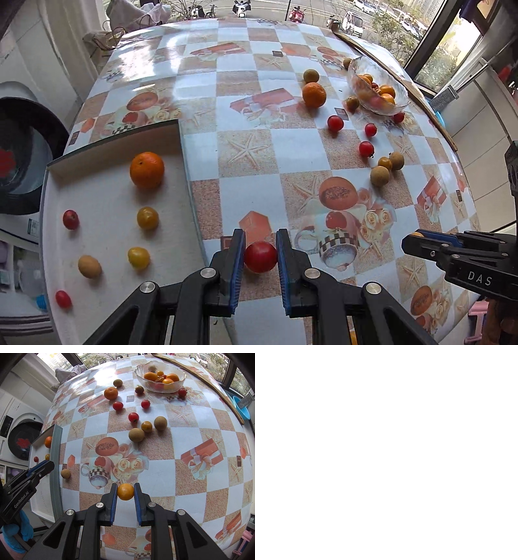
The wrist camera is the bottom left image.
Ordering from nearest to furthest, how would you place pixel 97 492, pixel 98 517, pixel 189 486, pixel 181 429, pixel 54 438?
pixel 98 517 < pixel 189 486 < pixel 181 429 < pixel 97 492 < pixel 54 438

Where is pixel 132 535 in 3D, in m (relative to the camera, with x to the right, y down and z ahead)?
(0.014, 0.141, 0.148)

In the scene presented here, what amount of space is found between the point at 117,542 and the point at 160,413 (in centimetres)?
28.1

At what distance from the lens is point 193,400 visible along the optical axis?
0.16 m

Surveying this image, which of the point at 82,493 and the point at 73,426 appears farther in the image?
the point at 73,426

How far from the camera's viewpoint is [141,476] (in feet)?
0.55

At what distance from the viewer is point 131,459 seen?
7.00 inches

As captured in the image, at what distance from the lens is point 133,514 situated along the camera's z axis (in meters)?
0.16

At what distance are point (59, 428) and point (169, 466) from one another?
0.32 meters

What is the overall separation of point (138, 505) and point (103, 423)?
0.639ft

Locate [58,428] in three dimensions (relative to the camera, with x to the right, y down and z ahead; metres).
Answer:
(-0.208, -0.105, 0.243)

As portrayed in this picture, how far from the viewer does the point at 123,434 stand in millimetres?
192

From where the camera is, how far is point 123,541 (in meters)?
0.15

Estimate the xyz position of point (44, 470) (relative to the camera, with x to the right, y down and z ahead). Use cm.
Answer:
(-13.8, 1.5, 12.4)

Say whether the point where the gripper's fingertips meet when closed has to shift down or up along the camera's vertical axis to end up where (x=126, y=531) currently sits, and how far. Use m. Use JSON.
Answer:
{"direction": "down", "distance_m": 0.096}

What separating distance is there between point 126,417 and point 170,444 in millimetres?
110

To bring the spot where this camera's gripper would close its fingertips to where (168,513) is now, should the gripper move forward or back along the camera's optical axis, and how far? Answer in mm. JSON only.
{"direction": "back", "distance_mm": 63}

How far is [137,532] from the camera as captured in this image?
0.15 meters

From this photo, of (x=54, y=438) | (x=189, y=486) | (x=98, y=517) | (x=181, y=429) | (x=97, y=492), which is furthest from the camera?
(x=54, y=438)

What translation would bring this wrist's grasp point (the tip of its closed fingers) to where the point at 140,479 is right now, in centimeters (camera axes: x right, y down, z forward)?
(2.6, -0.6, 3.7)

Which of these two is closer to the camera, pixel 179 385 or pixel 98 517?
pixel 98 517

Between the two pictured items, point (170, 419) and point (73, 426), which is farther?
point (73, 426)

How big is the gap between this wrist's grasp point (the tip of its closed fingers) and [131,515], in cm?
6.9

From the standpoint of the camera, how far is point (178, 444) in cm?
15.8

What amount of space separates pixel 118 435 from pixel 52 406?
17.88 inches

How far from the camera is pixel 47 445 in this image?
0.756 ft

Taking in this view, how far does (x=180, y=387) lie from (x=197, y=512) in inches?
10.43
